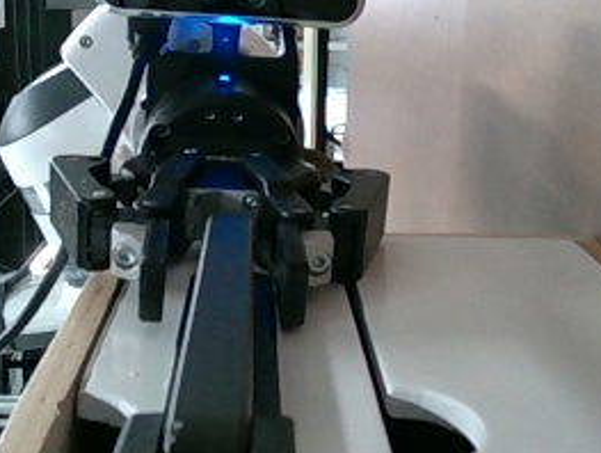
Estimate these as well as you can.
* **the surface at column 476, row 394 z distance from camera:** 23.0 cm.
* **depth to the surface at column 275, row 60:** 34.1 cm.
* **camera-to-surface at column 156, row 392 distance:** 23.0 cm.
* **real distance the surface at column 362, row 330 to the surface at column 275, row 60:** 11.9 cm.
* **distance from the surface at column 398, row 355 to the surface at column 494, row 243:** 12.1 cm.
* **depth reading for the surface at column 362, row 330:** 27.7 cm.
